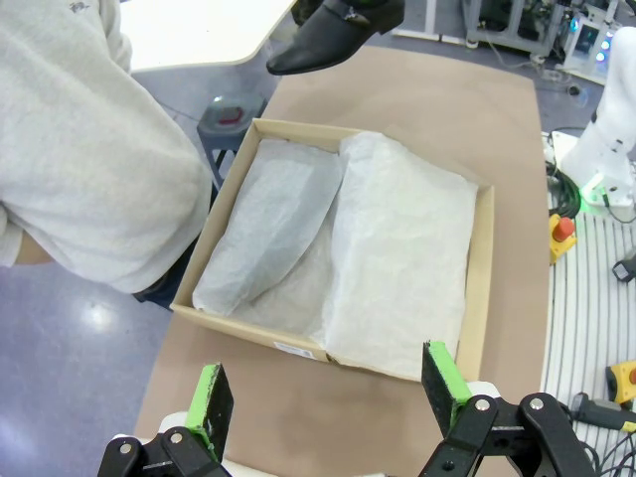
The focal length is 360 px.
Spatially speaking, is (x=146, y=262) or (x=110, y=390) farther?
(x=110, y=390)

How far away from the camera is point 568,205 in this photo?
2.153 ft

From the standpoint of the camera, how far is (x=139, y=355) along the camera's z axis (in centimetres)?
152.1

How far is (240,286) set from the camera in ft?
1.56

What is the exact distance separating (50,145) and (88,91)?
0.10m

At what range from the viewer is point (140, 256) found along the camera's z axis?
573mm

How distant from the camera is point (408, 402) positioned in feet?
1.54

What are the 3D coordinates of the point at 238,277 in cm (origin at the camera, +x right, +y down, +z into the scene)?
(-10.7, 4.5, 47.8)

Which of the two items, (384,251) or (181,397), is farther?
(181,397)

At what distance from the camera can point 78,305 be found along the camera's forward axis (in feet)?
5.49

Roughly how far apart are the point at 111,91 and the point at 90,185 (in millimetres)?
142

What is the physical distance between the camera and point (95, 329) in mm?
1602

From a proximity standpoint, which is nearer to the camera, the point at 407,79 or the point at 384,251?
the point at 384,251

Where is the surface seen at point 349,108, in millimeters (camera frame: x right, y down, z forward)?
(64, -283, 717)

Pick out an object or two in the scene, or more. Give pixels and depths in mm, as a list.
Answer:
- box (483, 278): 501 mm
- shoe (328, 30): 506 mm

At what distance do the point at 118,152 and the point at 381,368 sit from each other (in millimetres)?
460

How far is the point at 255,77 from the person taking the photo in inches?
84.45

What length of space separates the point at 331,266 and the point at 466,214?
23.9cm
